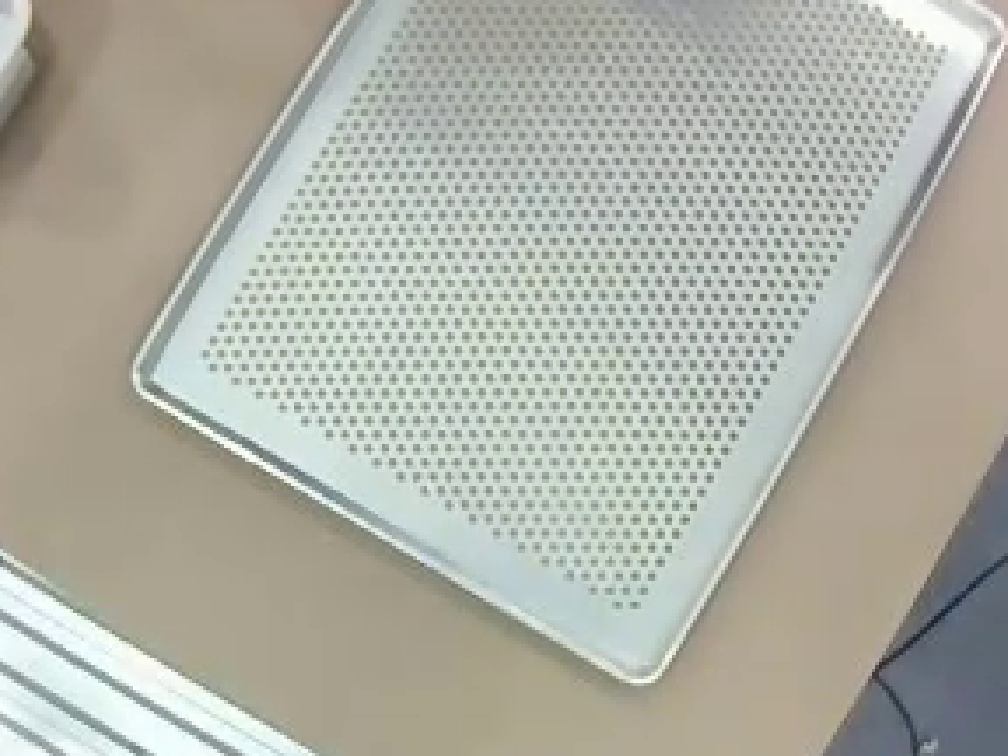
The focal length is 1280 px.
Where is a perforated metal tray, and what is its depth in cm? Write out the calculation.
Pixel: (533, 281)
Opposite edges: (319, 56), (837, 363)
Span in the image = √((837 − 319)² + (363 − 56)²) = 602 px
Real span ≈ 30.8 cm
Depth = focal length × real span / span in the image = 1280 × 30.8 / 602 = 65.5 cm
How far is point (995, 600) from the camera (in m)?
1.453
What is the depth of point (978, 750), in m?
1.459
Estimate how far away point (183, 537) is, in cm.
64.5
